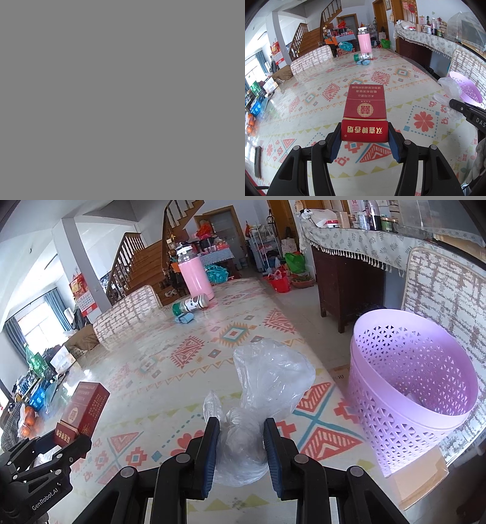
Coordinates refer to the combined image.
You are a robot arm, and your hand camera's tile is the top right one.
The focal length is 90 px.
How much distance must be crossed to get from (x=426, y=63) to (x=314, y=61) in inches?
71.59

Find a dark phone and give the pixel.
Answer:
[257, 161]

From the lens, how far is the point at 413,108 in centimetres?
20.8

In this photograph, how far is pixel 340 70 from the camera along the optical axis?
438mm

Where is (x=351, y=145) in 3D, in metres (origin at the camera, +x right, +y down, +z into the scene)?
(-0.027, 0.091, 0.170)

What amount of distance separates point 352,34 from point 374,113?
306.7 centimetres

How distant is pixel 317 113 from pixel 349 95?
177 millimetres

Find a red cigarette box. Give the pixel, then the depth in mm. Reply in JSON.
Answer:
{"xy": [365, 108], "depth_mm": 120}

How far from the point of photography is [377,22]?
274.5cm

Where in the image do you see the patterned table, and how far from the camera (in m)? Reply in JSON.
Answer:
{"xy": [320, 105], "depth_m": 0.274}

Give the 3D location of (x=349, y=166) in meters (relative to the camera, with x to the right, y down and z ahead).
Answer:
(-0.029, 0.124, 0.138)

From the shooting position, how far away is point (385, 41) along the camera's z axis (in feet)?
8.165

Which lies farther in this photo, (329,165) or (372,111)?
(329,165)

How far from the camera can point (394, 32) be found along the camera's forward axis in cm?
133.9

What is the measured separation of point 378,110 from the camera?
0.118 metres

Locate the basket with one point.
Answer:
(468,88)

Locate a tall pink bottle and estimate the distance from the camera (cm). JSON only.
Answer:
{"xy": [364, 41], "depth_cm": 44.6}

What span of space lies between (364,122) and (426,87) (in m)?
0.257

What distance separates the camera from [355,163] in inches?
5.60

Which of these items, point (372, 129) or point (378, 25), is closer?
point (372, 129)

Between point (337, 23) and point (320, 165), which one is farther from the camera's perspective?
point (337, 23)

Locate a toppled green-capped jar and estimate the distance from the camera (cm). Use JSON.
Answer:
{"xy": [363, 56], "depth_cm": 45.2}

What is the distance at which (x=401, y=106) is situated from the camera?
0.219 meters
